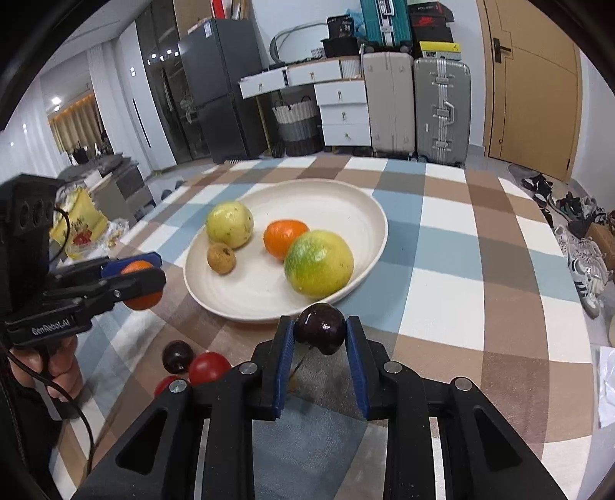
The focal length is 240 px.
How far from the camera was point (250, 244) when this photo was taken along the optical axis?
0.868ft

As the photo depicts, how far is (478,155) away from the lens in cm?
155.8

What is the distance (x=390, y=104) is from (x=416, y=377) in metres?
1.715

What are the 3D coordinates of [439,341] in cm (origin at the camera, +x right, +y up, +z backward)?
(9.0, -5.6, -15.4)

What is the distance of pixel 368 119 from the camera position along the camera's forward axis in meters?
1.449

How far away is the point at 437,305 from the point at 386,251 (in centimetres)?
7.8

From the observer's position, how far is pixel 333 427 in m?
0.125

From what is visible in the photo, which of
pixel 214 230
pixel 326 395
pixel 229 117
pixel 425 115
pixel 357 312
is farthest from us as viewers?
pixel 229 117

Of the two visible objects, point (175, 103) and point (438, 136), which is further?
point (175, 103)

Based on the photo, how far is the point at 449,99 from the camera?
40.90 inches

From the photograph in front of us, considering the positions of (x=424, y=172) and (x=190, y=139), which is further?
(x=190, y=139)

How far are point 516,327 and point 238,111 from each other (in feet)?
7.664

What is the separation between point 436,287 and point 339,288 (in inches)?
3.52

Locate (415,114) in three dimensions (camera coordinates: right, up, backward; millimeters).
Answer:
(656, 1025, -1265)

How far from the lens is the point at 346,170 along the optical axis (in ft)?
1.258

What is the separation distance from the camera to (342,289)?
16.6 centimetres

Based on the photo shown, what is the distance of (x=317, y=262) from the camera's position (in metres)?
0.164
